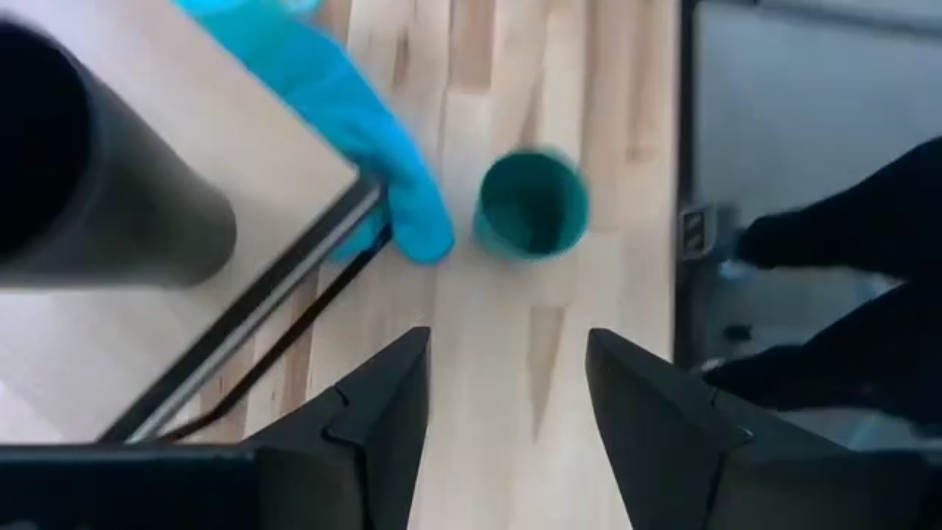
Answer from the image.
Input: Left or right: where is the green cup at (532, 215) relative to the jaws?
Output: Right
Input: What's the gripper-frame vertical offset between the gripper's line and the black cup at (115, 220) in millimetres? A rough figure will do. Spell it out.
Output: Up: twenty-two millimetres
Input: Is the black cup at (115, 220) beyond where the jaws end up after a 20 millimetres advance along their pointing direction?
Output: Yes
